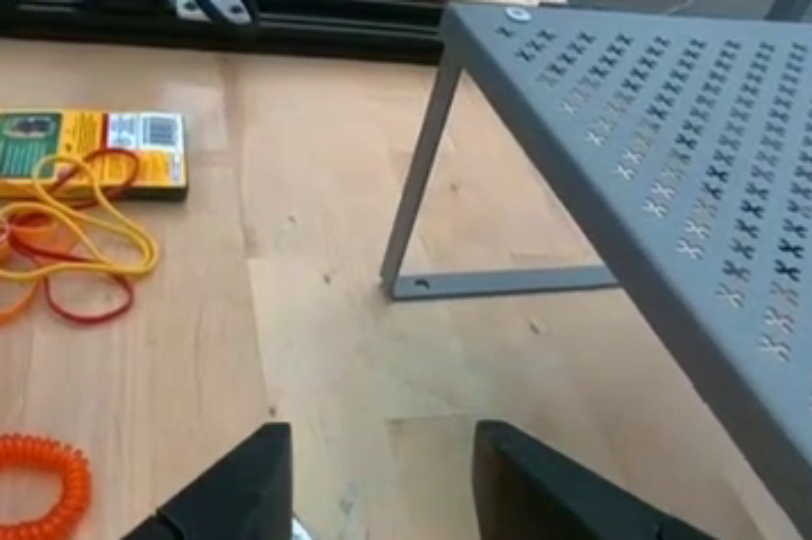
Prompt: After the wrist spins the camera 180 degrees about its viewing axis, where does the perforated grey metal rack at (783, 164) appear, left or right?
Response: left

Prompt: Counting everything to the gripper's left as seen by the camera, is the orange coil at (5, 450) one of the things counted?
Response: yes

